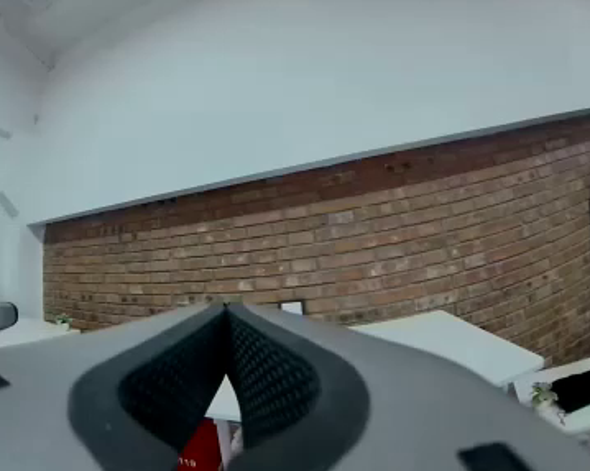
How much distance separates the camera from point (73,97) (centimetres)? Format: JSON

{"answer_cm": 119.5}

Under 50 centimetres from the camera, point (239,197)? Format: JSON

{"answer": false}

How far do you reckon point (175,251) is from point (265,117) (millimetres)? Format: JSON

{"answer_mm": 795}

